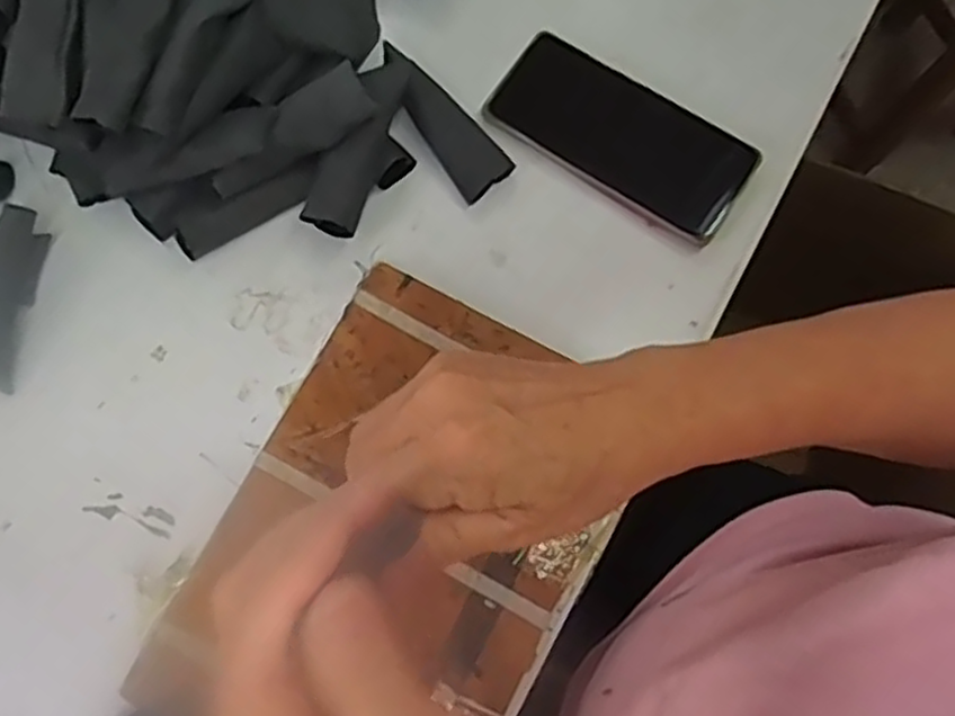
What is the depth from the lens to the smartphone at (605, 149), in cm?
50.3
